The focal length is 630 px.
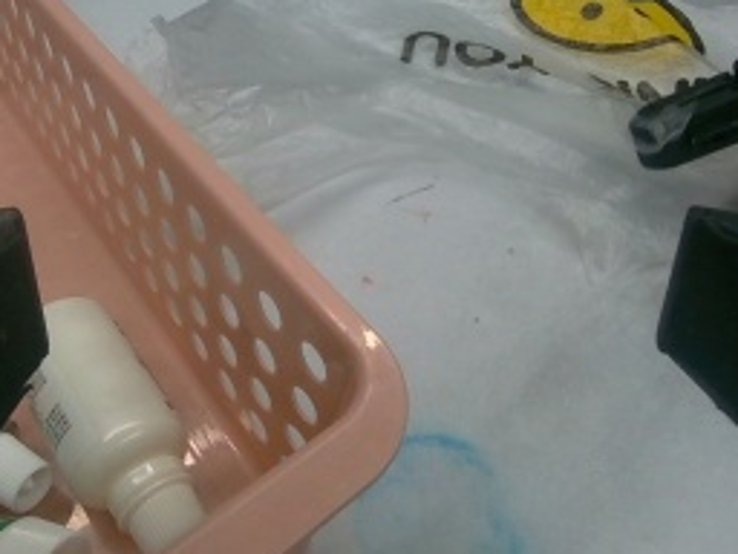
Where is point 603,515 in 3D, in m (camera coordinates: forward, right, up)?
(0.183, 0.066, -0.067)

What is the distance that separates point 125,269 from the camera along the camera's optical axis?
20.6 centimetres

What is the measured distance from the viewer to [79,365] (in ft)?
0.502

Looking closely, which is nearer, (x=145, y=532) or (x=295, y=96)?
(x=145, y=532)

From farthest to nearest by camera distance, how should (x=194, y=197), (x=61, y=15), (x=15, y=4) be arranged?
(x=15, y=4), (x=61, y=15), (x=194, y=197)

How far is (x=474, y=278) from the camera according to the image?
23.5 cm

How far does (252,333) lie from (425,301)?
0.098 meters

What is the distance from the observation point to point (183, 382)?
0.187m

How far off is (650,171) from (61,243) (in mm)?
249

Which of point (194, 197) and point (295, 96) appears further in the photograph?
point (295, 96)

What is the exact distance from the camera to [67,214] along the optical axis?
0.734 feet

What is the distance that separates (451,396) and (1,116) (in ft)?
0.714

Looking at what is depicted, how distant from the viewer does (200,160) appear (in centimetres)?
13.3

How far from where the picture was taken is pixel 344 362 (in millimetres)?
111

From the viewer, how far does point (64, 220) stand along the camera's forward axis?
22.2 cm

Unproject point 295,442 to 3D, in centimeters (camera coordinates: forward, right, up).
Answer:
(14.4, -1.7, -3.8)

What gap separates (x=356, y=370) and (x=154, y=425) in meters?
0.068

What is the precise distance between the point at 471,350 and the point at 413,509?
0.059 metres

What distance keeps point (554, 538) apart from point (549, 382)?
5.1 centimetres

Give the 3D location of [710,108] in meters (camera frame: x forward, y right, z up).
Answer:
(0.259, 0.136, 0.067)

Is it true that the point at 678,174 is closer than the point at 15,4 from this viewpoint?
No

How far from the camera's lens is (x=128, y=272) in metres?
0.203

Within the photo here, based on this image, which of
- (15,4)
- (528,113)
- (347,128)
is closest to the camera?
(15,4)
